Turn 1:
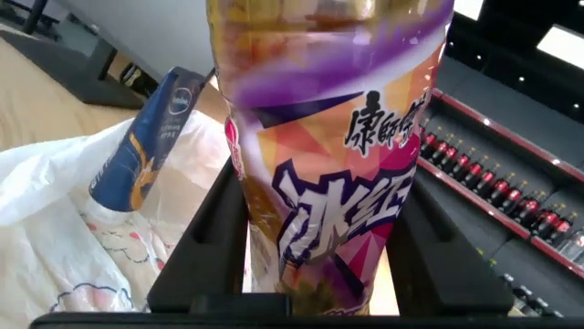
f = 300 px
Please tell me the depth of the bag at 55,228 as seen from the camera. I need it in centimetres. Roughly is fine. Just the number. 28
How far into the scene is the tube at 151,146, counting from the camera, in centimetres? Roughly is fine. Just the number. 31
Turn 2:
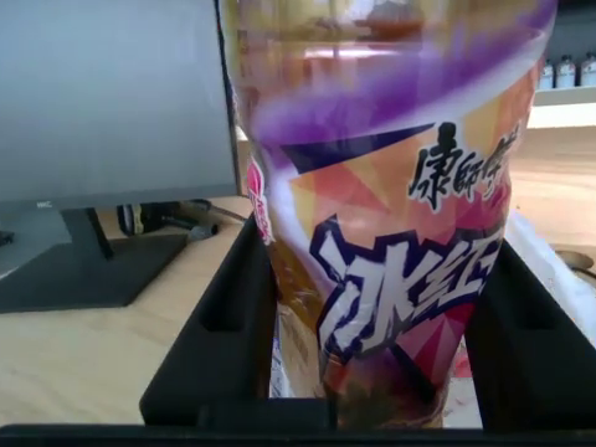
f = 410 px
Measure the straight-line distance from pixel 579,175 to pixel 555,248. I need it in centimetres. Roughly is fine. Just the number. 8
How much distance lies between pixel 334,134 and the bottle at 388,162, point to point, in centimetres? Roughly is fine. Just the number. 1
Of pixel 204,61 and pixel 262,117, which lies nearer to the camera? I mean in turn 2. pixel 262,117
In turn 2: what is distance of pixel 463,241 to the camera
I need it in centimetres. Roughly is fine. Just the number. 7
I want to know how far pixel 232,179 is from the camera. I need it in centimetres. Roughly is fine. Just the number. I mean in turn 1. 10
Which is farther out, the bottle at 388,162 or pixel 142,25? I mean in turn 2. pixel 142,25
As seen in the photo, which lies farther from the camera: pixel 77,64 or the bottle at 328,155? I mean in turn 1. pixel 77,64
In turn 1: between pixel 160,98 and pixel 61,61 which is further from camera pixel 61,61
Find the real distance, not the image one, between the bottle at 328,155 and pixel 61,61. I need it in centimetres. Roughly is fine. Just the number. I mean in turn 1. 81
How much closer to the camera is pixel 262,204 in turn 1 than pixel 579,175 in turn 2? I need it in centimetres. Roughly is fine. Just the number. 32
